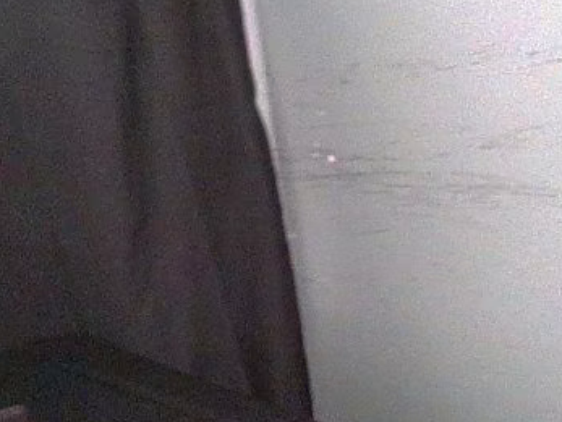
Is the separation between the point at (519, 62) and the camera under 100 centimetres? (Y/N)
Y.
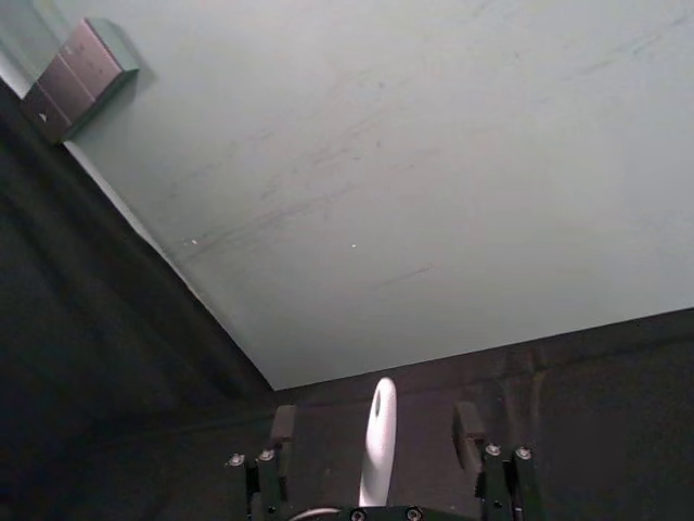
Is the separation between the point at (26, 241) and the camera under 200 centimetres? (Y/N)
Y.
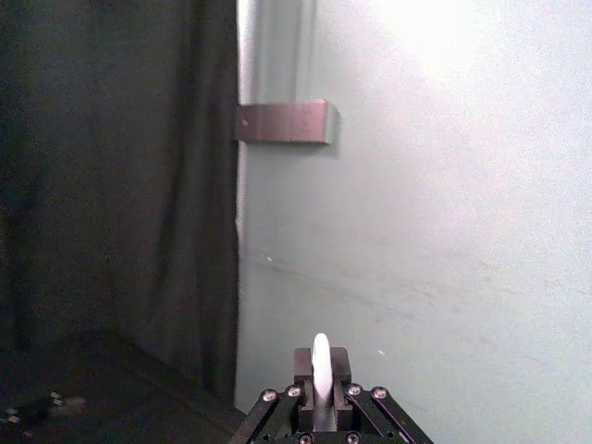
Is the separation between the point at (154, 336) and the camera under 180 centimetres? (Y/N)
Y.
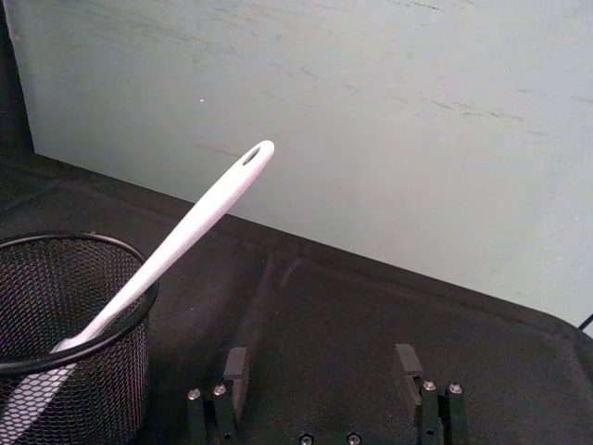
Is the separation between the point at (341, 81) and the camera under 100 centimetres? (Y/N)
Y.
